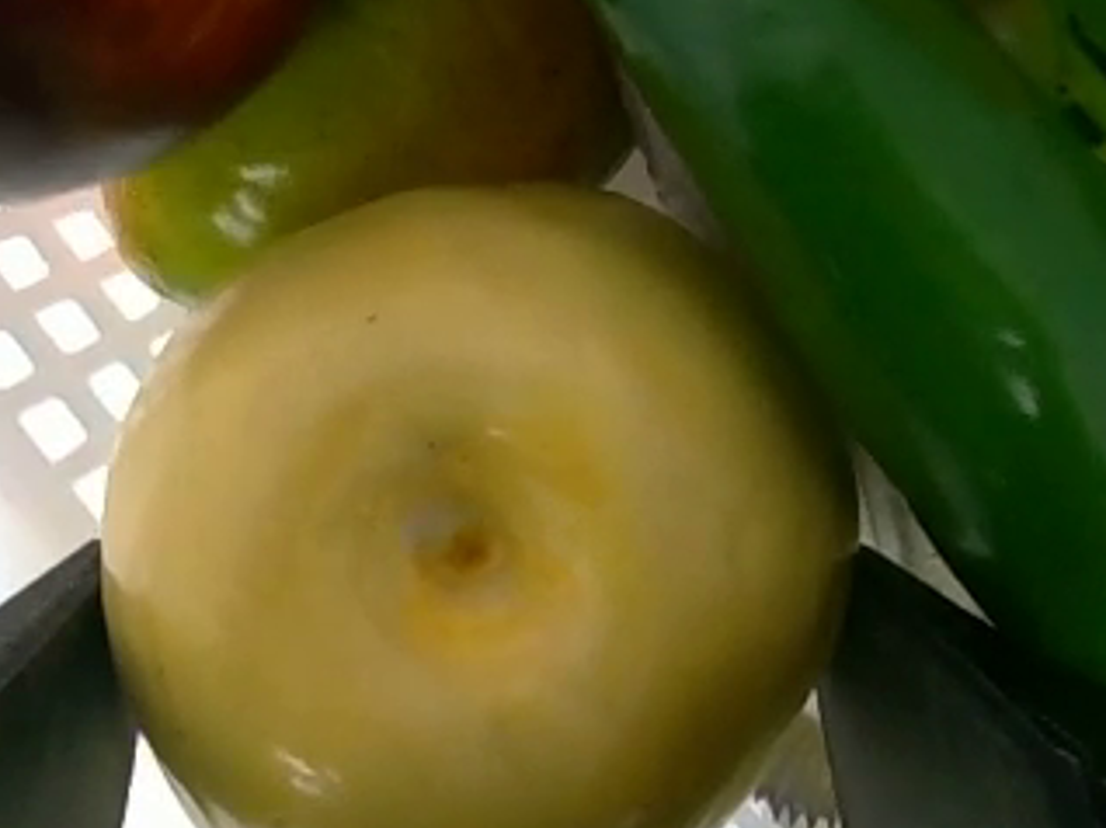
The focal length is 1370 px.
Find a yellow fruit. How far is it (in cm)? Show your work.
Pixel: (478, 506)
Edge pixels: (165, 765), (784, 352)
Size in the image = √((784 - 165)² + (765 - 352)²) = 744 px
True size ≈ 6.2 cm
Depth = focal length · true size / size in the image = 1370 · 6.2 / 744 = 11.4 cm
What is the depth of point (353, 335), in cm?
11.0
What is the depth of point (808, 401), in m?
0.12
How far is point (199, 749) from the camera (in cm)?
11.1
